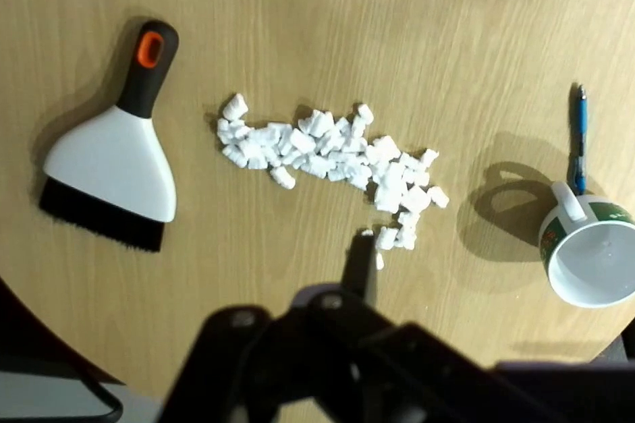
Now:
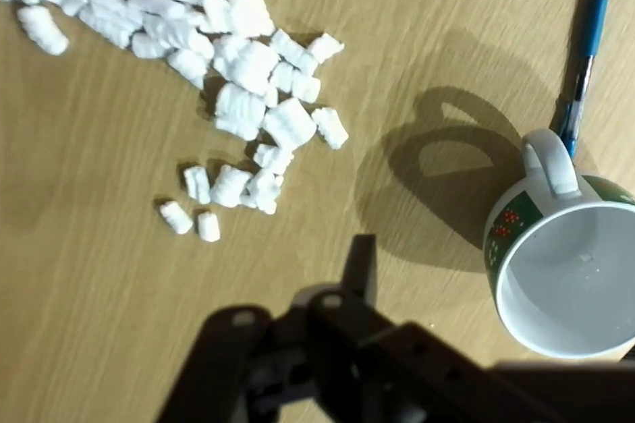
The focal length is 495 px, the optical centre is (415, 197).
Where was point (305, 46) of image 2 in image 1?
[418, 158]
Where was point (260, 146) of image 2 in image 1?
[401, 213]
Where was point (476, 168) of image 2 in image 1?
[527, 202]
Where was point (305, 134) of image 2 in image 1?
[425, 203]
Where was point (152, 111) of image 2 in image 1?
[340, 205]
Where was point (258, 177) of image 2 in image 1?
[401, 230]
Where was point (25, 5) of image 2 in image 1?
[274, 167]
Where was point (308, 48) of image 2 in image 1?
[420, 159]
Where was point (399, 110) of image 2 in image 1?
[475, 179]
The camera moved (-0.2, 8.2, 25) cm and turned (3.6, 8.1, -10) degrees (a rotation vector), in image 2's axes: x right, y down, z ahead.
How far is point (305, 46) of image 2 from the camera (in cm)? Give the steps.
Same point in image 1: (418, 158)
Lens distortion: small
With the camera's turn undone = (418, 158) rotated by (-3.6, -8.1, 10) degrees = (352, 184)
Shift in y = 184 - 46 = 138 px
Pixels from centre = 184 - 197 = -13 px
Depth = (focal length × move down - pixels from centre × move ahead) / shift = (495 × 8.2 - (-13) × 25) / 138 = (4059 - (-325)) / 138 = 4384 / 138 = 31.8 cm
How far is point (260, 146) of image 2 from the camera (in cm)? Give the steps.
Same point in image 1: (401, 213)
Lens distortion: small
With the camera's turn undone = (401, 213) rotated by (-3.6, -8.1, 10) degrees = (325, 236)
Shift in y = 236 - 146 = 90 px
Pixels from centre = 236 - 197 = 39 px
Depth = (focal length × move down - pixels from centre × move ahead) / shift = (495 × 8.2 - 39 × 25) / 90 = (4059 - 975) / 90 = 3084 / 90 = 34.3 cm
